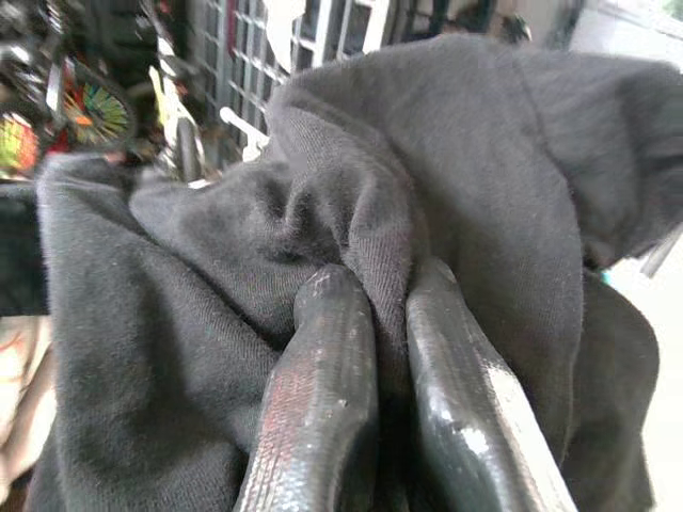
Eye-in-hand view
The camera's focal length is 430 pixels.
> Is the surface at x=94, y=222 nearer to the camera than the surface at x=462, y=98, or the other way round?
The surface at x=94, y=222.
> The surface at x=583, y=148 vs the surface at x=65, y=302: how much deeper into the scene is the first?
3.1 cm.
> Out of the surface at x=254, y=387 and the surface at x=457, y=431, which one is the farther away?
The surface at x=254, y=387.
